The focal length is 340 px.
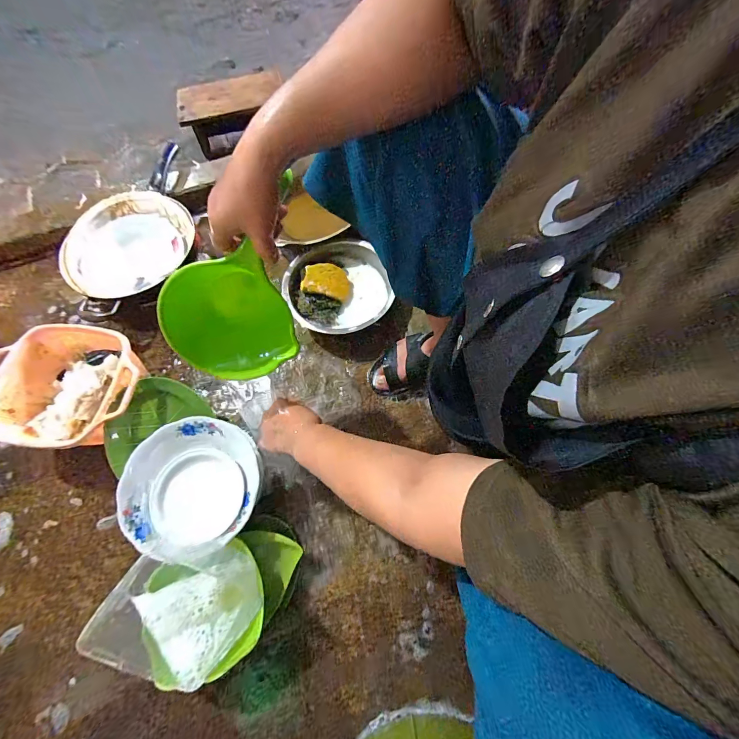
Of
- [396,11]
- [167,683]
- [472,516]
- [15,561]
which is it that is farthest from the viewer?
[15,561]

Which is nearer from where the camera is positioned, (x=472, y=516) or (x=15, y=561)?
(x=472, y=516)

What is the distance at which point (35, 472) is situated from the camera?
0.655 metres

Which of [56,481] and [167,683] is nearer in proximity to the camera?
[167,683]

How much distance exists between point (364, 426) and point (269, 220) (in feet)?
1.429

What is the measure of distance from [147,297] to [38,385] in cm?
25.8

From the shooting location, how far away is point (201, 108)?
95.4cm

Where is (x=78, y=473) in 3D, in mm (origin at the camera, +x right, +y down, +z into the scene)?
(-560, 200, 654)

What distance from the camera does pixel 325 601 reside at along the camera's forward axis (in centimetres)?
56.3

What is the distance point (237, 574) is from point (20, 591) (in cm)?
42.1

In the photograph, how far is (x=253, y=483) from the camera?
1.776 ft

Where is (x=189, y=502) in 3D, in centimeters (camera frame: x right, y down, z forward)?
(-27.9, 20.7, 52.8)

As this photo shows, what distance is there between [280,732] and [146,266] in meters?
0.915

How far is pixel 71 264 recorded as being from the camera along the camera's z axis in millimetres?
751

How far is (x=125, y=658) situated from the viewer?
1.427 ft

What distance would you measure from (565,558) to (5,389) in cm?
87.8

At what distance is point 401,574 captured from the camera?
0.568m

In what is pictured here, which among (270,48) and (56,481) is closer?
(56,481)

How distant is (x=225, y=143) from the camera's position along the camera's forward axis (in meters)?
1.083

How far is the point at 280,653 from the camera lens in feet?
1.768

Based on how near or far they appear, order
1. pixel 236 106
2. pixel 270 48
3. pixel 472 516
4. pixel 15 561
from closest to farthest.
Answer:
pixel 472 516, pixel 15 561, pixel 236 106, pixel 270 48

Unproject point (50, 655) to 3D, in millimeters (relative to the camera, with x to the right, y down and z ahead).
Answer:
(-516, 462, 549)

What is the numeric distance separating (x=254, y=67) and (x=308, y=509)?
1608mm
